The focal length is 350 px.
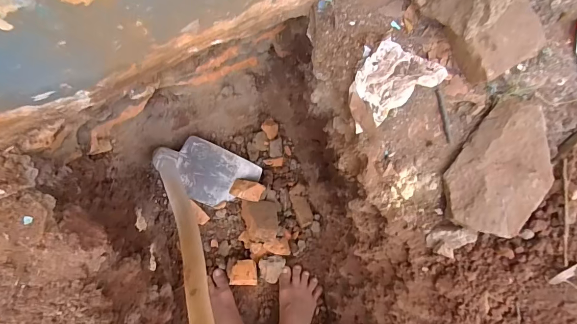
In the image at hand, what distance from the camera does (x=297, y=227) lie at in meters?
1.010

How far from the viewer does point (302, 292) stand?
95.8 cm

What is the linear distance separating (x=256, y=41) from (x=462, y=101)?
395 millimetres

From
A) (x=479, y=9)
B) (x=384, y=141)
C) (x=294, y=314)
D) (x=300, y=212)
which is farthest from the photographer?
(x=300, y=212)

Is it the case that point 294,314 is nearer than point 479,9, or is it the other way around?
point 479,9

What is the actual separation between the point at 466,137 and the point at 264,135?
1.673ft

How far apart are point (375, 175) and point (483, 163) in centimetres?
17.2

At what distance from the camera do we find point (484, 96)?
603 millimetres

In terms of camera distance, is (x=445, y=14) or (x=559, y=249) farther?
(x=559, y=249)

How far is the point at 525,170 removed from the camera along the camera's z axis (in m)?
0.601

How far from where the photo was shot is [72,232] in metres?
0.584

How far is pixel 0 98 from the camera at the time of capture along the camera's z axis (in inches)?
13.42

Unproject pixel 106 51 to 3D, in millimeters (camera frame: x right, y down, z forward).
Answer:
(-192, -117, 352)

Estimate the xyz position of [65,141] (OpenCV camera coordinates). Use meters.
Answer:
(-0.437, -0.041, 0.652)

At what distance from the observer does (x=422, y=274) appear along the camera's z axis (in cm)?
69.0

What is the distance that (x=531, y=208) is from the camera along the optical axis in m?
0.611

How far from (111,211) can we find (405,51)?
67.8 cm

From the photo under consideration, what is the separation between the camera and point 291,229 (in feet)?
3.322

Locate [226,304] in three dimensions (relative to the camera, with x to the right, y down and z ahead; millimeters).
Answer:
(-163, 373, 907)

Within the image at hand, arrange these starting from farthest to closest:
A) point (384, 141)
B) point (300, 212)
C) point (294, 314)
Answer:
1. point (300, 212)
2. point (294, 314)
3. point (384, 141)

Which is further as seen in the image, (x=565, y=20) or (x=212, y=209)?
(x=212, y=209)

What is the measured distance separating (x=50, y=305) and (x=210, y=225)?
44.9 cm

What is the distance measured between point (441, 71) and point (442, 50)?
0.112ft
